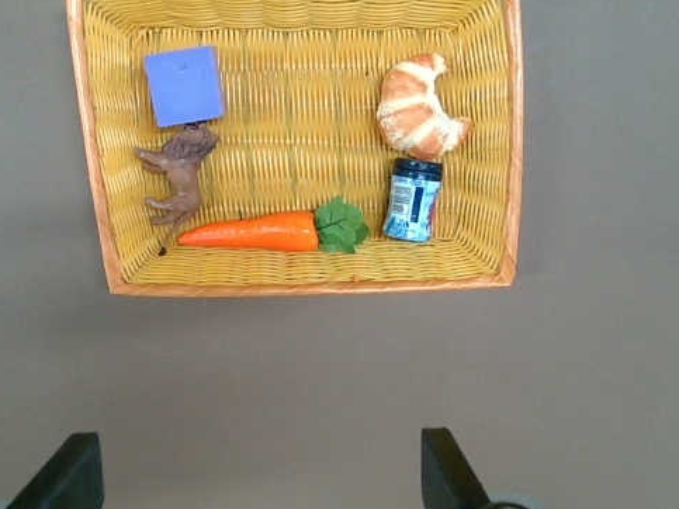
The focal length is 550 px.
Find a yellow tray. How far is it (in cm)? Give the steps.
Position in the image: (307, 41)
Edges: (84, 139), (522, 127)
Span in the image = sqrt((522 - 84)^2 + (139 - 127)^2) = 438 px
Physical span: about 39.8 cm
Depth = focal length * physical span / span in the image = 550 * 39.8 / 438 = 50.0 cm
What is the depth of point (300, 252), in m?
0.553
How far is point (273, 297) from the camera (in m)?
0.587
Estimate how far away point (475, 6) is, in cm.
49.5
